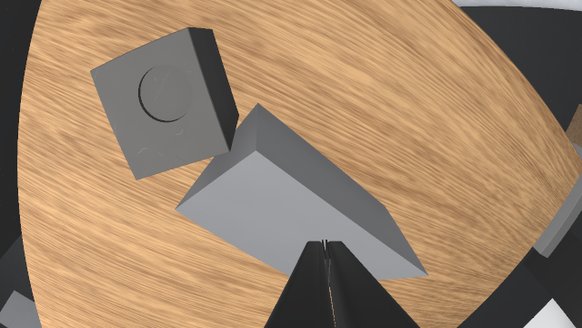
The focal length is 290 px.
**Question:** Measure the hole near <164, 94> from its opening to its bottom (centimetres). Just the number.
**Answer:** 0.3

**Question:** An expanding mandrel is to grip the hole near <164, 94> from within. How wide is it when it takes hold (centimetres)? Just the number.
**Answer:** 3.1

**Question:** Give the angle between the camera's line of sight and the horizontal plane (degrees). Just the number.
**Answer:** 64

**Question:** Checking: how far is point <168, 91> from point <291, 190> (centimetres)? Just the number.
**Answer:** 8.5

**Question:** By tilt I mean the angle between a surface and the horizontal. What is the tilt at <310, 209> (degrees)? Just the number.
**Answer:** 37

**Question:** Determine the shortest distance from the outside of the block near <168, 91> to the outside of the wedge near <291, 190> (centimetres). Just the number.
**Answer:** 0.5

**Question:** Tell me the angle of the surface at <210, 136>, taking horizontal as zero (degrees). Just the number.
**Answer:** 0

